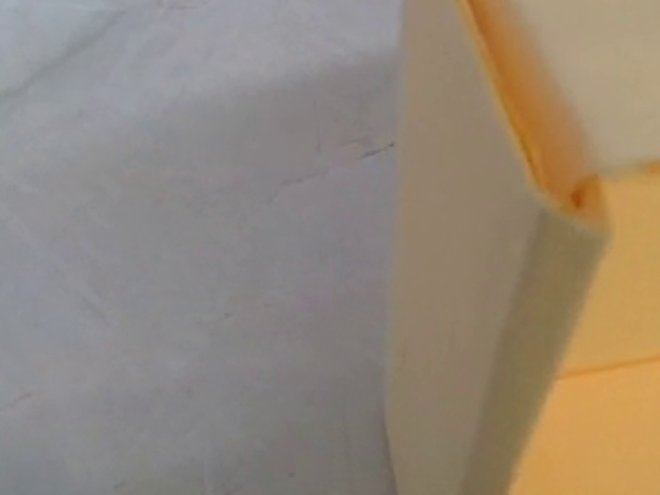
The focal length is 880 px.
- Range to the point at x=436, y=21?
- In this image, the depth of the point at x=436, y=21 is roughly 7.9 centimeters.
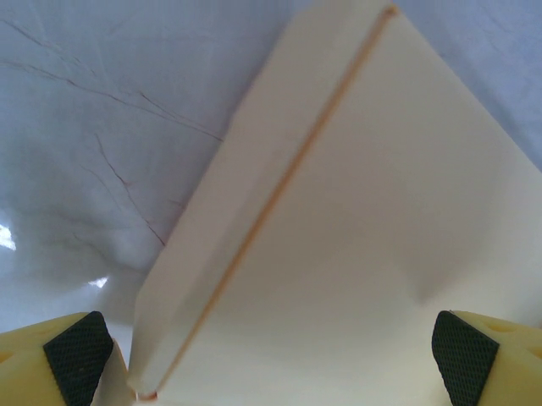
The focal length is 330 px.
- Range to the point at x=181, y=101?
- In this image, the depth of the point at x=181, y=101 is roughly 9.8 centimeters.
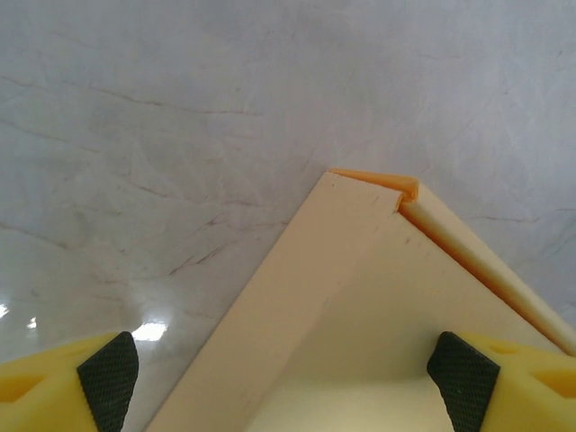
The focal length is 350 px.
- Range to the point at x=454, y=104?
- In this image, the depth of the point at x=454, y=104 is roughly 12.2 centimeters.
